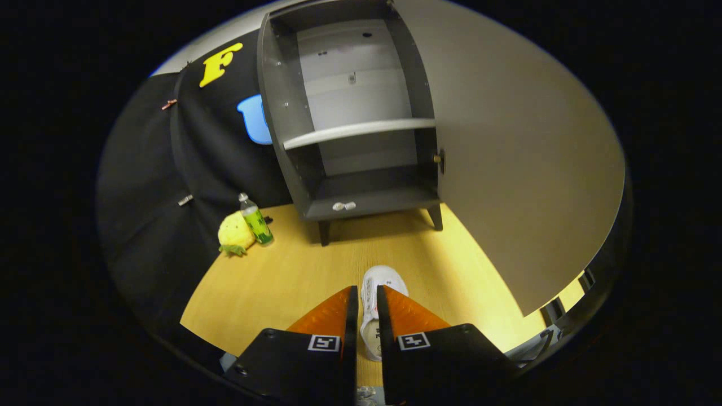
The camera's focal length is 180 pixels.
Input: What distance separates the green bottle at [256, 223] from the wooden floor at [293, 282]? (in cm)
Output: Roughly 23.2 cm
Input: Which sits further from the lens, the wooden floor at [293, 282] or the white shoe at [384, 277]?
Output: The wooden floor
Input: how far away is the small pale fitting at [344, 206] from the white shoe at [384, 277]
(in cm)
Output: Roughly 22.6 cm
